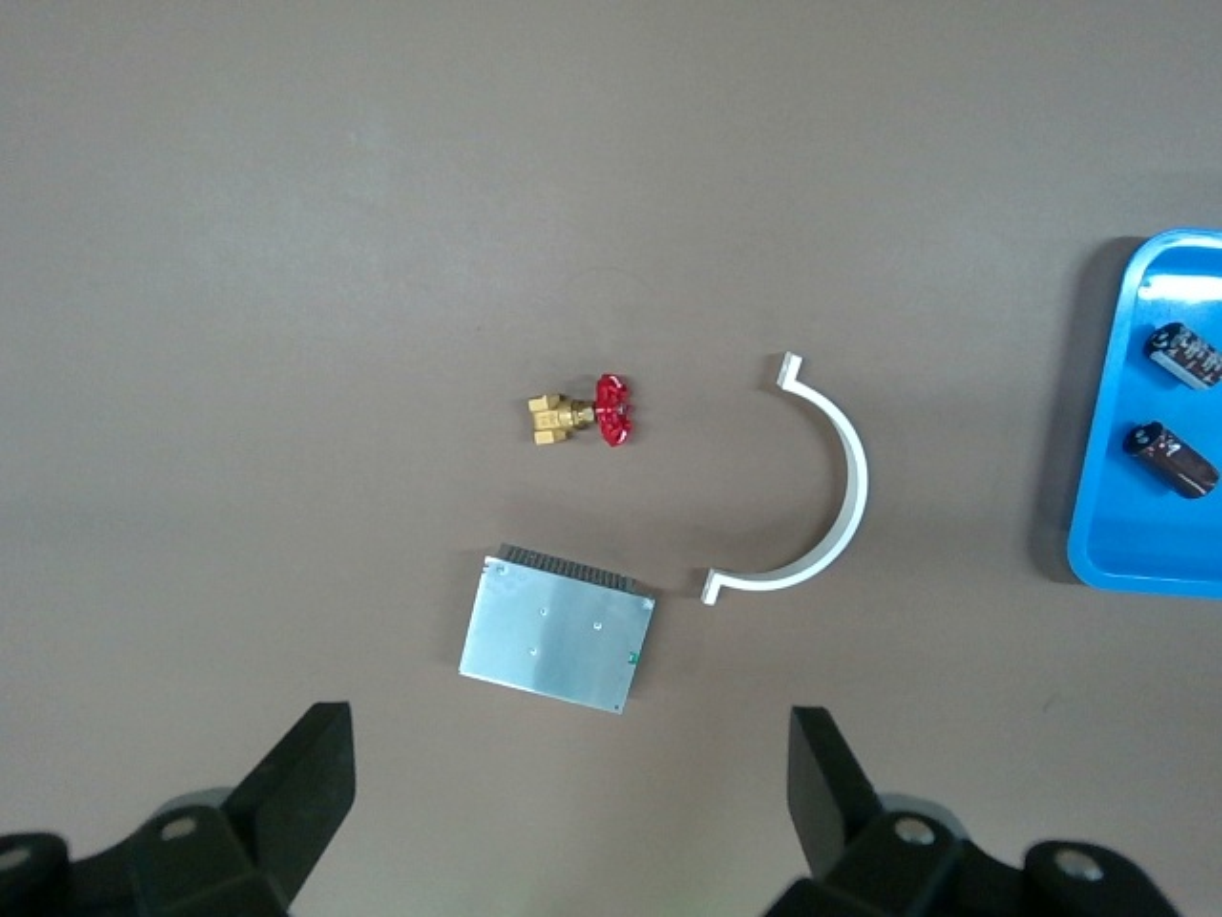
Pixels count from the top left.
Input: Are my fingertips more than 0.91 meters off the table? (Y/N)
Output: N
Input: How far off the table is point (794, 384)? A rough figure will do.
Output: Around 0.03 meters
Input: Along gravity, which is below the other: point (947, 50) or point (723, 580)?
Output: Point (947, 50)
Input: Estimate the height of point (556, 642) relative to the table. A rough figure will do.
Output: Around 0.04 meters
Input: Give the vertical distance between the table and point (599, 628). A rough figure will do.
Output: Around 0.04 meters
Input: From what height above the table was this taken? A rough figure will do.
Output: Around 0.56 meters
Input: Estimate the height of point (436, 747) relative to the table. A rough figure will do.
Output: Around 0.00 meters
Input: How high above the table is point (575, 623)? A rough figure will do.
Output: Around 0.04 meters
